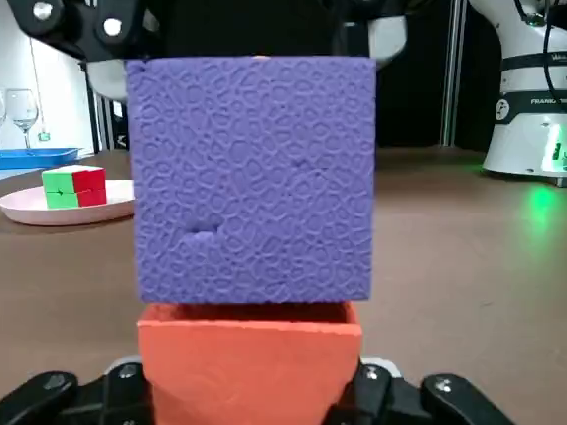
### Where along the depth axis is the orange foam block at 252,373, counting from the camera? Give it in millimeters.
102 mm.

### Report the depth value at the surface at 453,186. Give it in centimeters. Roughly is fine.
62 cm.

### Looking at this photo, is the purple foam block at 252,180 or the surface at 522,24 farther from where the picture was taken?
The surface at 522,24.

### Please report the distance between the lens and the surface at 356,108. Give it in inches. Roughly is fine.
3 in.

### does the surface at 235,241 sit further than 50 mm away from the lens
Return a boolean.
True

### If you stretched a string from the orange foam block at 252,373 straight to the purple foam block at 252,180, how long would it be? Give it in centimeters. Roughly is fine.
5 cm.

